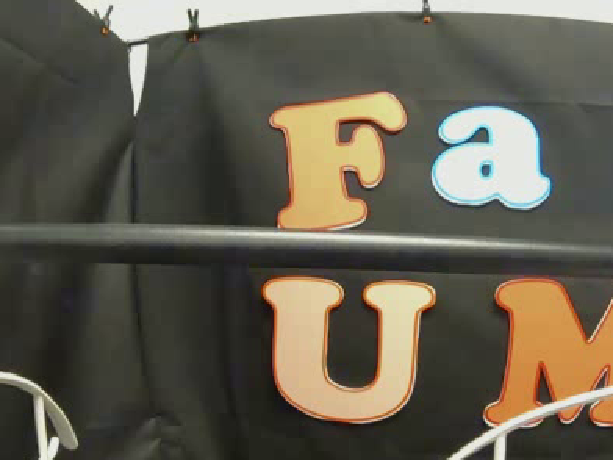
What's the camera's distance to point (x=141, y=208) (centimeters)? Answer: 109.1 cm.
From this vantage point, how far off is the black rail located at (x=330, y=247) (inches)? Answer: 8.7 in.
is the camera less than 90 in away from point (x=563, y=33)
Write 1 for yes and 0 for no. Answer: 1
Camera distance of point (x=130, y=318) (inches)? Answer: 38.5 in.
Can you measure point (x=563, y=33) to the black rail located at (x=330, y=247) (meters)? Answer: 1.153 m.
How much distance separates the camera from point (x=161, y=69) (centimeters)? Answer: 122.5 cm.
